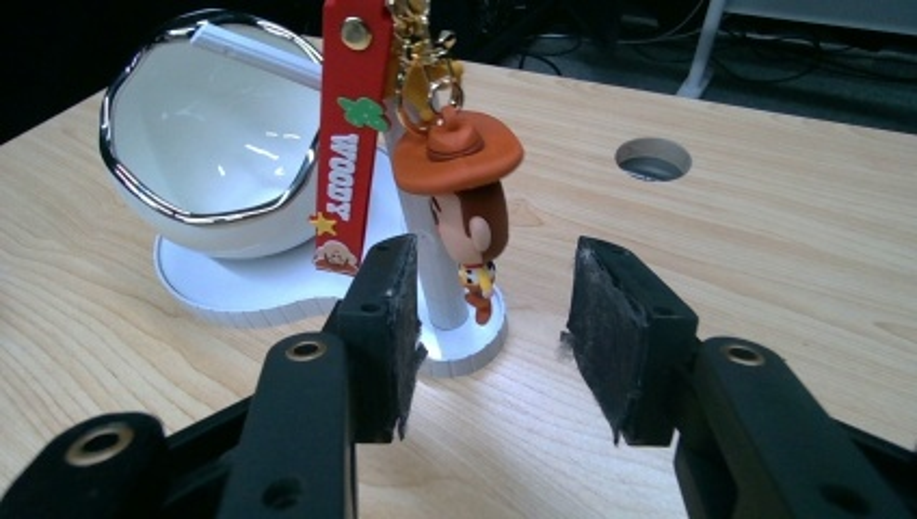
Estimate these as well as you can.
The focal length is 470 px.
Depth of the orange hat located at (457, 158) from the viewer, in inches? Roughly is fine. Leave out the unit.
5

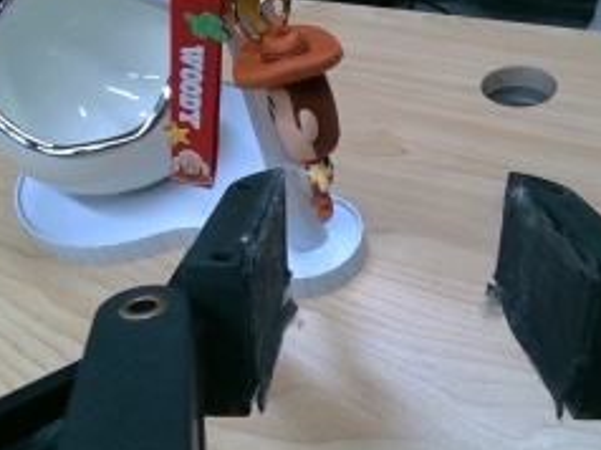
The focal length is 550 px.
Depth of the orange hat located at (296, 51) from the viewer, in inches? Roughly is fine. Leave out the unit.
7

